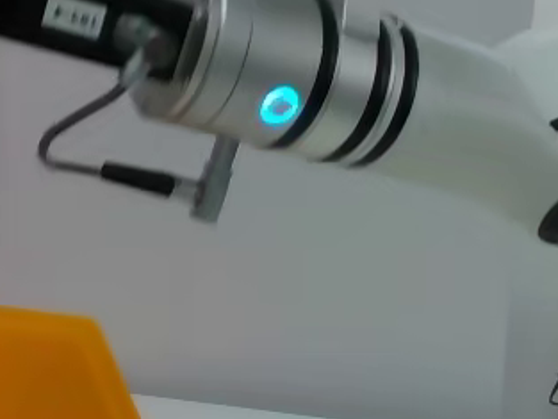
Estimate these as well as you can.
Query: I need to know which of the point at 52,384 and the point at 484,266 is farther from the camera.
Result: the point at 484,266
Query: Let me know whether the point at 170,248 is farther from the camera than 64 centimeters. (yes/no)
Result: yes
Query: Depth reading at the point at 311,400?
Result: 79.8 centimeters
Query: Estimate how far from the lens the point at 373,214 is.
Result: 78.2 centimeters
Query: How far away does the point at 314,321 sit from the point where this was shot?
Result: 79.5 centimeters
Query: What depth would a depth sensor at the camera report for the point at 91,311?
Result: 82.4 centimeters
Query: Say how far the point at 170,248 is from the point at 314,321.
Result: 12.1 centimeters
